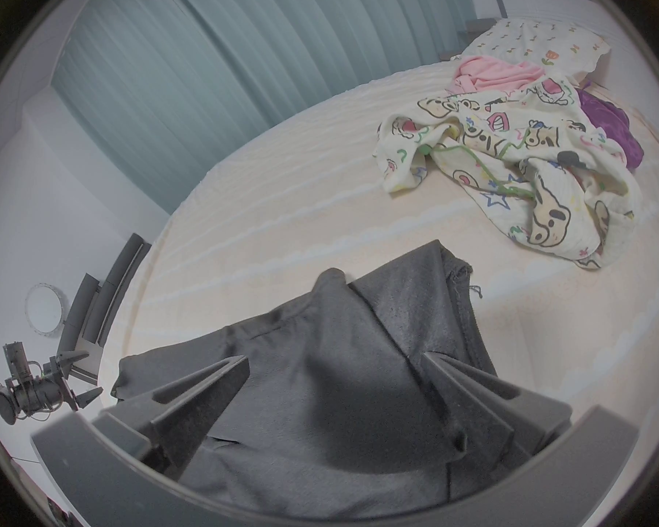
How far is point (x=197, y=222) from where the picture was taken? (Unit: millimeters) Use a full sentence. The distance between the lens and point (x=197, y=222) is 473 mm.
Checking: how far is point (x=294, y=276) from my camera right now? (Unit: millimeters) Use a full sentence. The camera is separated from point (x=294, y=276) by 183 mm.
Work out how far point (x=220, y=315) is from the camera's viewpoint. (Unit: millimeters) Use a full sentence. Point (x=220, y=315) is at a depth of 201 mm.
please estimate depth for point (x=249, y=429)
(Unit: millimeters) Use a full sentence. Point (x=249, y=429) sits 107 mm from the camera.
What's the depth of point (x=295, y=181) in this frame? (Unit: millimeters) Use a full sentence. In camera coordinates, point (x=295, y=181) has a depth of 306 mm.
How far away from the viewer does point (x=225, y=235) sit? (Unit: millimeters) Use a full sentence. From the lens, point (x=225, y=235) is about 315 mm away.
